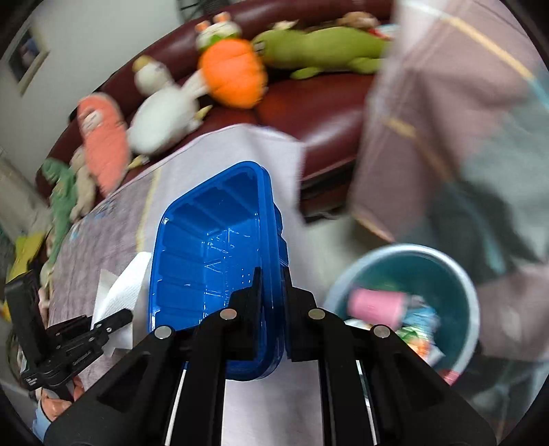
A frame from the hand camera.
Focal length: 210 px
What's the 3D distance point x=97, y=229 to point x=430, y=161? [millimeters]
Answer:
About 797 mm.
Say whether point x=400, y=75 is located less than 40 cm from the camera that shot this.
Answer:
Yes
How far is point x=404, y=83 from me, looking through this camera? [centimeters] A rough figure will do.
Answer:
Approximately 20 cm.
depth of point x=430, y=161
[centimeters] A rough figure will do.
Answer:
22 cm.
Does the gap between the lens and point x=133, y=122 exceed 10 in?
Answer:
Yes
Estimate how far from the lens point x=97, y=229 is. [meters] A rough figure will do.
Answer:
About 0.48 m.
